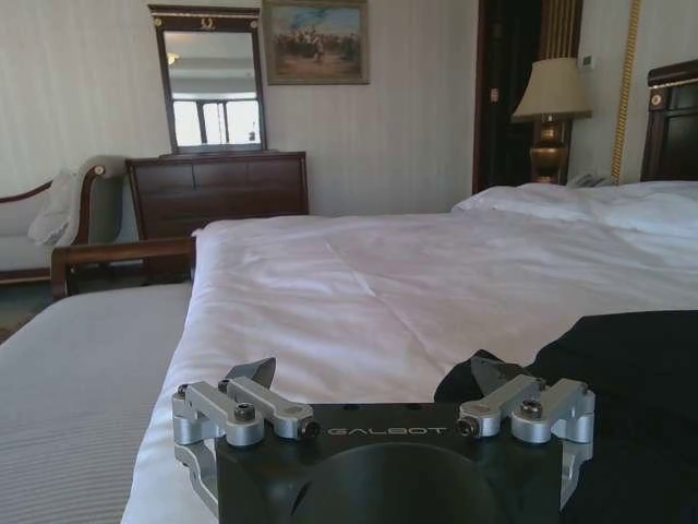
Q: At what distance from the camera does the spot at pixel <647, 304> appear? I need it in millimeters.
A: Estimated at 671 millimeters.
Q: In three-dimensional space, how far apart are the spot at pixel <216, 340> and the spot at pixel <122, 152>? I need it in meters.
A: approx 3.107 meters
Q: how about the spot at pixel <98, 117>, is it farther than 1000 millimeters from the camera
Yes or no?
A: Yes.
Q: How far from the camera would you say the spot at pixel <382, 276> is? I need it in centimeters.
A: I'd estimate 80.4 centimeters.
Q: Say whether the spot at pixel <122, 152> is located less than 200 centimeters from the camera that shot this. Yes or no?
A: No.
